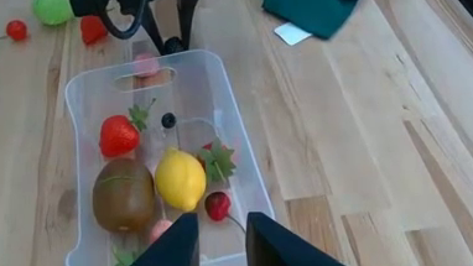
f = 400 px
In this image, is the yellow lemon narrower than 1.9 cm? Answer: no
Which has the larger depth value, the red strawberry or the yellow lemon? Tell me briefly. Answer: The red strawberry, it's more distant.
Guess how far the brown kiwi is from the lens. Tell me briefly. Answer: Around 32.6 cm.
